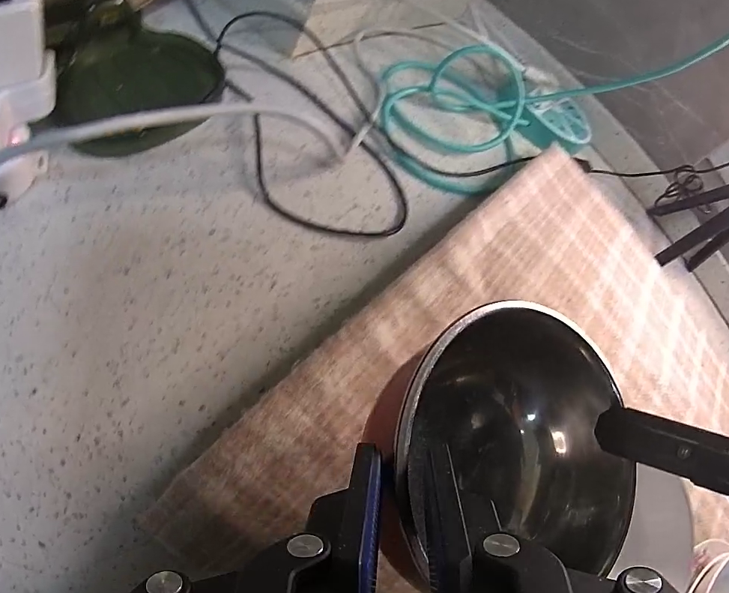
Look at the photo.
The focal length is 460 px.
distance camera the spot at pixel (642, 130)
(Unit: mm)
474
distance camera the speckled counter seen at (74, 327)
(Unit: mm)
211
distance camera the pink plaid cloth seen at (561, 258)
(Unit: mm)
331
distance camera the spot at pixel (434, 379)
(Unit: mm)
161
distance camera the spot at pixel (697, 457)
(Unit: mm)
115
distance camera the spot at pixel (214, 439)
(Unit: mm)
216
